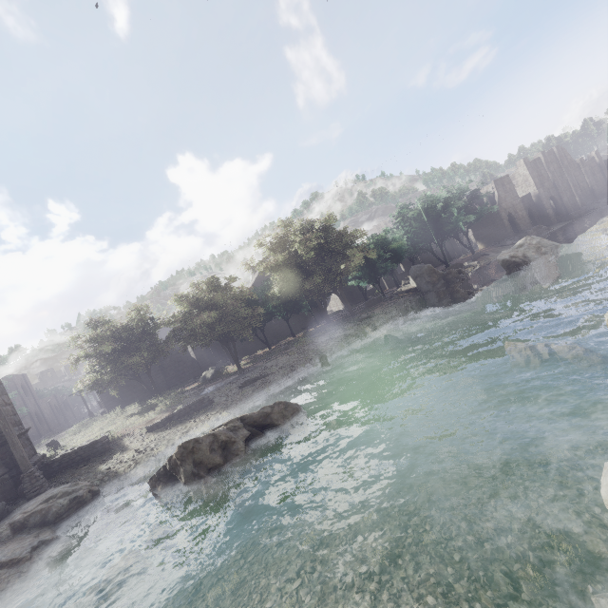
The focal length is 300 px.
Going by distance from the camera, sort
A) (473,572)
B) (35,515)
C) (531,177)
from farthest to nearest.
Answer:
(531,177) → (35,515) → (473,572)

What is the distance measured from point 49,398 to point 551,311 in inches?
3491

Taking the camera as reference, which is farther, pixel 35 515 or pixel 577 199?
pixel 577 199

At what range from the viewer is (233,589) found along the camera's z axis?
6.55m

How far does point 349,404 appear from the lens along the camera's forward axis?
14.5 meters

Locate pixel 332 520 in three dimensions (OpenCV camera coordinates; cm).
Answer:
(68, 525, 739)

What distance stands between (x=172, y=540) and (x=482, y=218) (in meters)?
59.7

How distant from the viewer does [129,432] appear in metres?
18.5

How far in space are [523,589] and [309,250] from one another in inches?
1078

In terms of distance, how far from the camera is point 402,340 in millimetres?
21203

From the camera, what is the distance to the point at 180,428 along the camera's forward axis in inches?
684

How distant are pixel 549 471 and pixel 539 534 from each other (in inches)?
64.1

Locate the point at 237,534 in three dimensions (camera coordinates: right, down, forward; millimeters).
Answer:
(-1853, 6465, 8531)

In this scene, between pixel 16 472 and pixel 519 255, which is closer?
pixel 16 472

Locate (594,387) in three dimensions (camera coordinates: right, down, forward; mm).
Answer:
(8294, 2375, 8688)

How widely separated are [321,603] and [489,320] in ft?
60.4

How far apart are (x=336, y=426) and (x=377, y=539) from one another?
537 cm

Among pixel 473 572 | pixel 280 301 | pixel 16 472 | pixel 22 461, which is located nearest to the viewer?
pixel 473 572

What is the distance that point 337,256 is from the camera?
31.0 meters

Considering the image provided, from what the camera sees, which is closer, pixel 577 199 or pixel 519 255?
pixel 519 255

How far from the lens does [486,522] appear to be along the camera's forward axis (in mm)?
5980

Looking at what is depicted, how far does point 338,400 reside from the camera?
1547 cm

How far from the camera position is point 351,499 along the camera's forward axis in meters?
7.93
